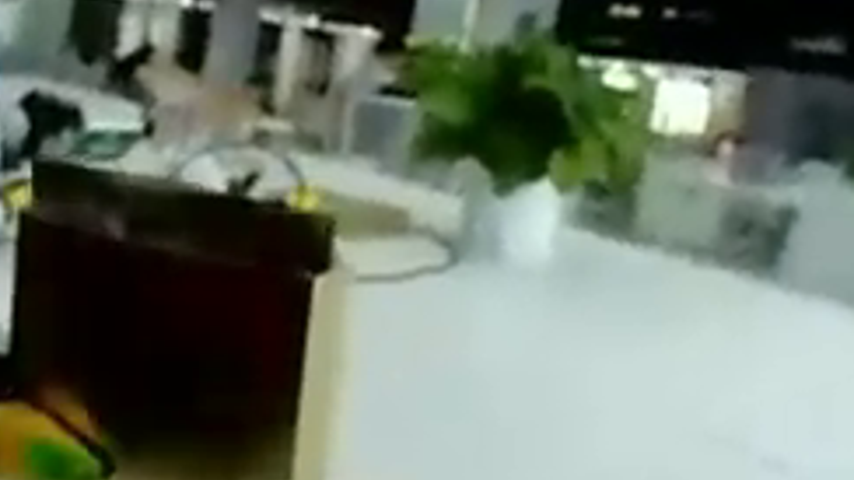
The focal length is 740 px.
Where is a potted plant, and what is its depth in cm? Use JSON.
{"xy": [512, 106], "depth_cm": 95.5}
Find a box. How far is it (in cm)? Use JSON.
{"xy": [169, 306], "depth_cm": 20.9}
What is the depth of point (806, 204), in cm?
121.1
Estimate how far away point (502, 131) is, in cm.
96.1
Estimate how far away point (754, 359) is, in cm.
72.1
